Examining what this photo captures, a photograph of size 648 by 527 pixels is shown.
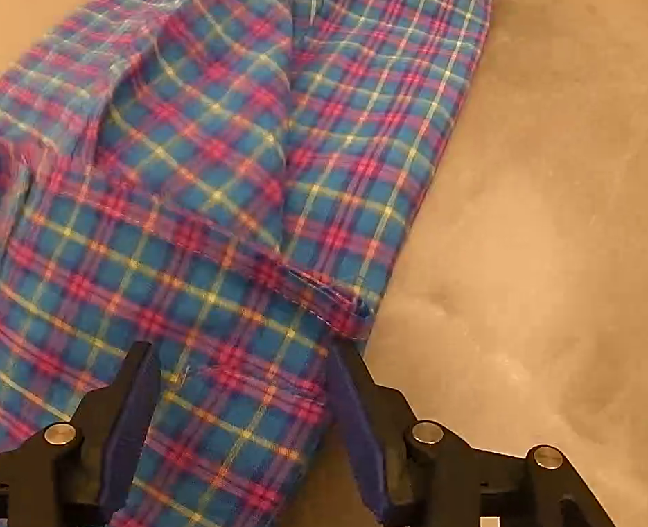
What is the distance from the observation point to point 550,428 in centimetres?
13.6

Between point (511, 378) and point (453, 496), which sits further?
point (511, 378)

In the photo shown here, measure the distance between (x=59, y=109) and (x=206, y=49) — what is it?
0.079 meters

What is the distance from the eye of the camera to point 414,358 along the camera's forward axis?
0.146 m

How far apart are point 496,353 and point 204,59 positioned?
0.568 feet

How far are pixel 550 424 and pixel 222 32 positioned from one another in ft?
0.716

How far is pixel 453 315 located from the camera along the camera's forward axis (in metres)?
0.152

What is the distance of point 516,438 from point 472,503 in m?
0.093

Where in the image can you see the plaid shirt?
(215, 160)

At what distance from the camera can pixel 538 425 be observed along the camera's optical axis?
0.447 ft

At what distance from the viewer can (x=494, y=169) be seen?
178 millimetres

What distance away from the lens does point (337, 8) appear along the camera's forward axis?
0.198 metres

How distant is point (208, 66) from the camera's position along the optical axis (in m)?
0.173

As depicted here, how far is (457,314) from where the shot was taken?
153 mm

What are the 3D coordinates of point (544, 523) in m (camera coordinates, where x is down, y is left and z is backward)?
(0.042, -0.039, -0.055)

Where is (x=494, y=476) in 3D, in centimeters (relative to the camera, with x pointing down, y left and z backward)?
(3.9, -3.3, -6.8)
